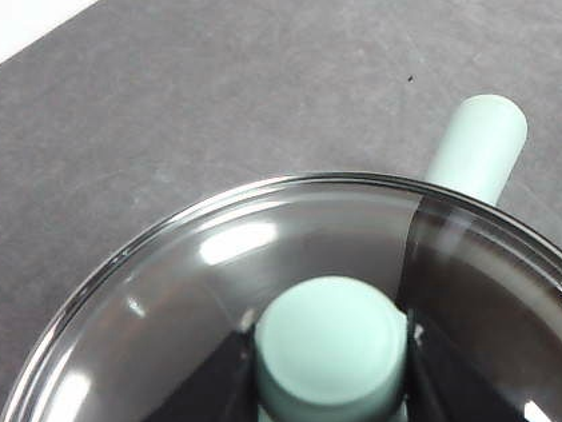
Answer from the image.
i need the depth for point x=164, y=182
39.7 centimeters.
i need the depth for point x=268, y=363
10.9 centimeters.
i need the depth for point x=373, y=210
19.5 centimeters.
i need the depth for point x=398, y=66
45.1 centimeters.
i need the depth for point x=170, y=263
19.2 centimeters.
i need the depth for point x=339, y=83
44.4 centimeters.
